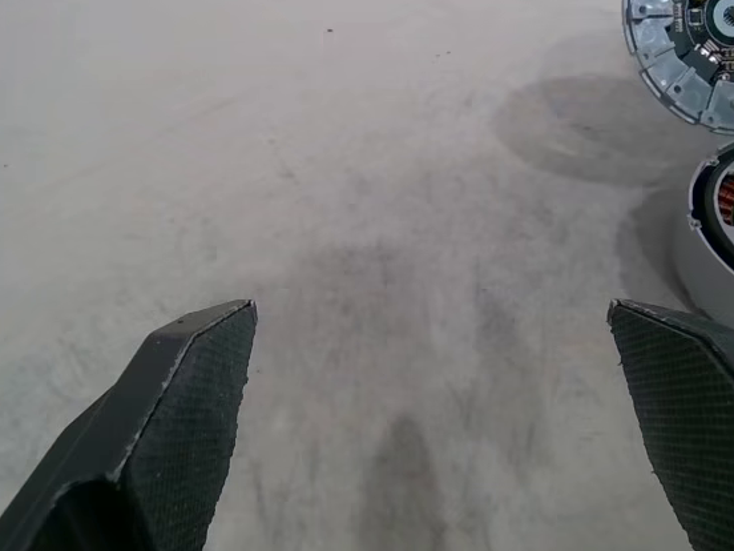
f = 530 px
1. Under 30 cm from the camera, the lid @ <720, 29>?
yes
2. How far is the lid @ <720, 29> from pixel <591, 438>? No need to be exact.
16 cm
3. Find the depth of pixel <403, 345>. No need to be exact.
19 cm
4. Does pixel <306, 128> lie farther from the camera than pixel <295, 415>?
yes
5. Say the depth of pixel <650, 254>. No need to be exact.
19 cm
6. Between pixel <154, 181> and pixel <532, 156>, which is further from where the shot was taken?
pixel <154, 181>
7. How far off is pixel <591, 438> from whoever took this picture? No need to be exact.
16 cm
